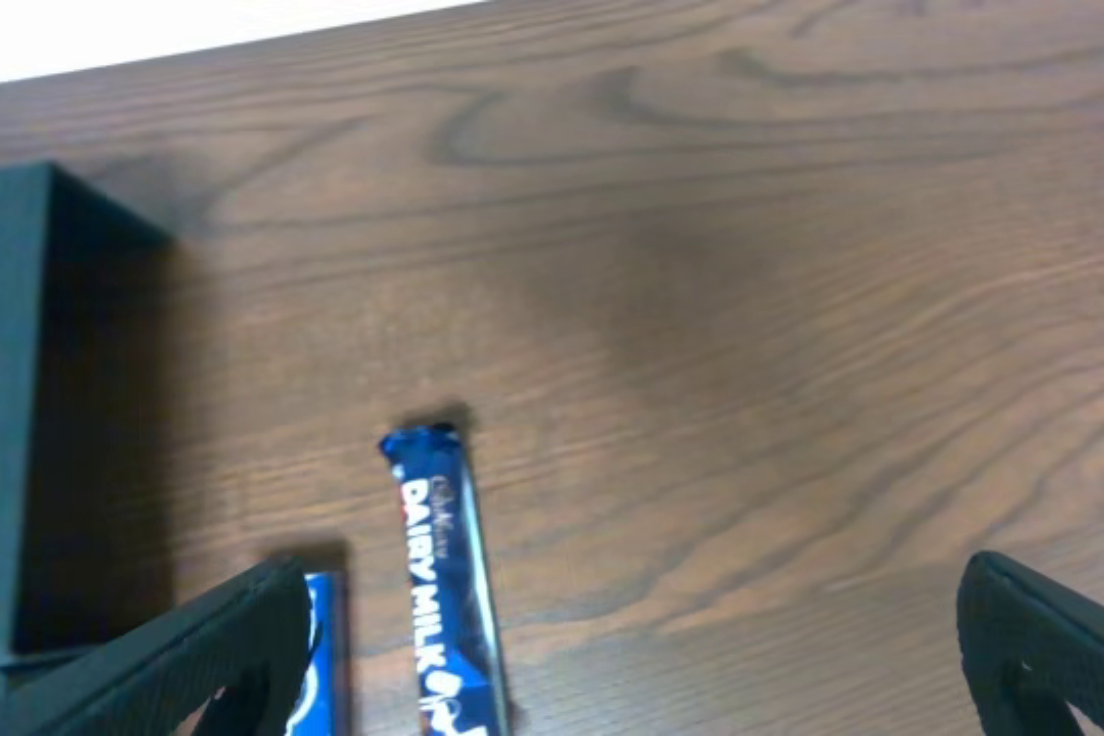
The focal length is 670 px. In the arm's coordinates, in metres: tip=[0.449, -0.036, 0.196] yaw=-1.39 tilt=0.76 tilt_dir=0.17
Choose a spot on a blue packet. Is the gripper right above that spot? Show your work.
Blue packet: at (454, 630)
Going straight down, the gripper lands at: (618, 596)
Gap right in the picture: about -0.065 m
Gap up in the picture: about -0.012 m
Picture right, in the arm's axes = (cos(yaw), sin(yaw)) = (cos(-1.39), sin(-1.39)) = (0.180, -0.984)
Picture up, in the arm's axes = (-sin(yaw), cos(yaw)) = (0.984, 0.180)
Move = gap right * picture right + gap up * picture up = -0.065 * (0.180, -0.984) + (-0.012) * (0.984, 0.180) = (-0.024, 0.062) m
Goal = tip + move = (0.449, -0.036) + (-0.024, 0.062) = (0.425, 0.026) m
Length of the move = sqrt((-0.024)^2 + 0.062^2) = 0.066 m
Lined up (within 0.02 m)? 0.066 >= 0.02, so no
